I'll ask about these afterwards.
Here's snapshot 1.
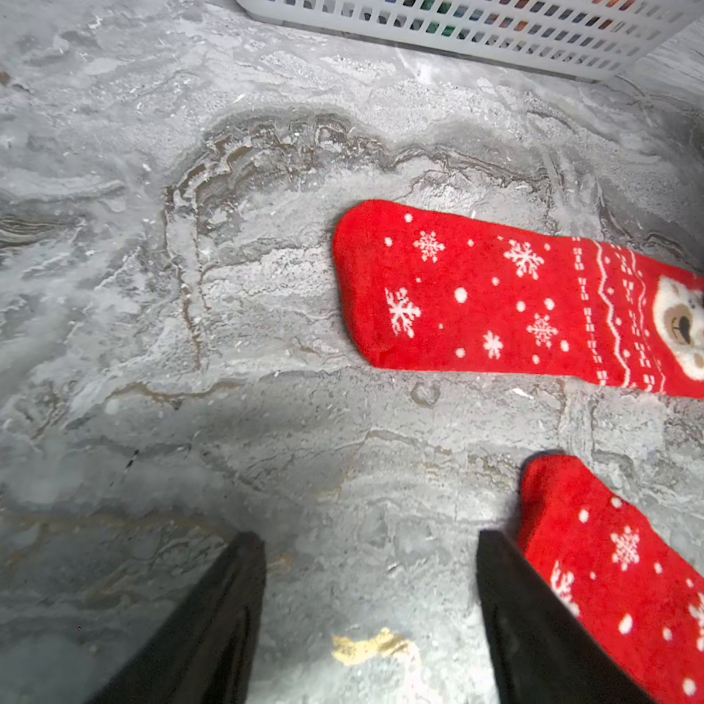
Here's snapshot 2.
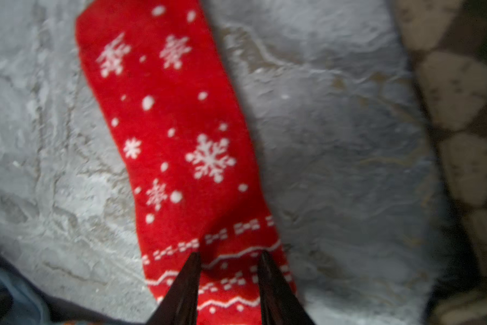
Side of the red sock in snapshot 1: right.
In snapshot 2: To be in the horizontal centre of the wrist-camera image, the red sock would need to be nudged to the right.
